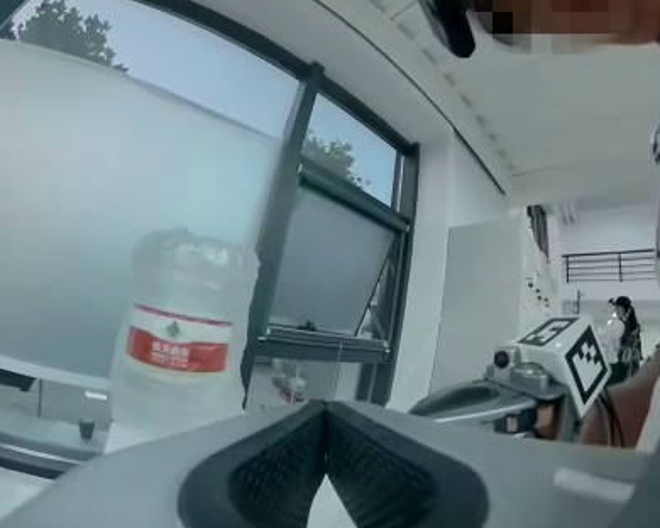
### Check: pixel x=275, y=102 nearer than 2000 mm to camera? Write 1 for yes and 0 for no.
1

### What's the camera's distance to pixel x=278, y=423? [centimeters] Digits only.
8.5

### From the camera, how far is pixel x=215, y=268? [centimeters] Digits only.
45.3

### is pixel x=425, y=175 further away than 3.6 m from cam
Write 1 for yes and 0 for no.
0

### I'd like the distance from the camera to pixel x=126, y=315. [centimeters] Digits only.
40.6

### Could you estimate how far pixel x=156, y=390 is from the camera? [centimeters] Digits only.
37.2

